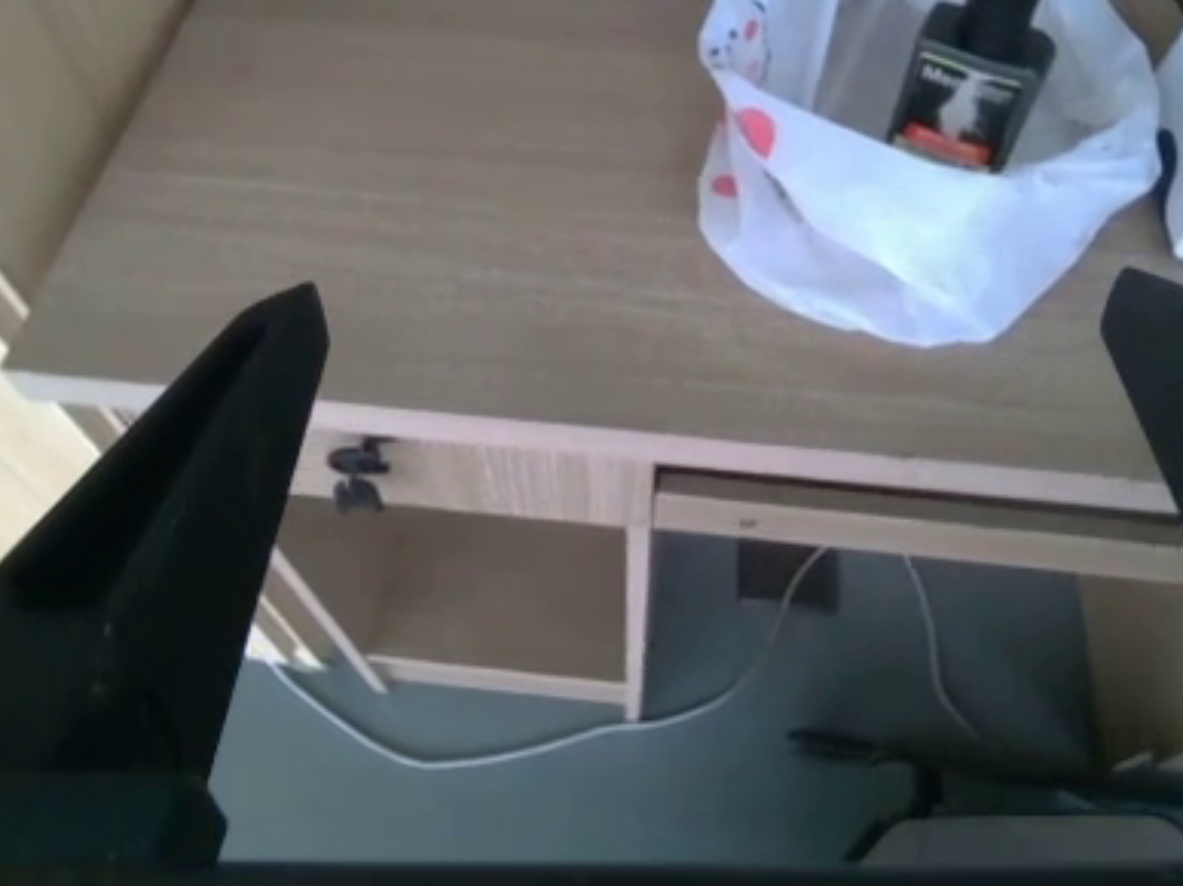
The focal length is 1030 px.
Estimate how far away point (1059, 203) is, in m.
0.44
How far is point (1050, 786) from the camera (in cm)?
99.8
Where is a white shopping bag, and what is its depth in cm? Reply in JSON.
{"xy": [900, 245], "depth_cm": 43.3}
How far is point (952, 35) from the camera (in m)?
0.46
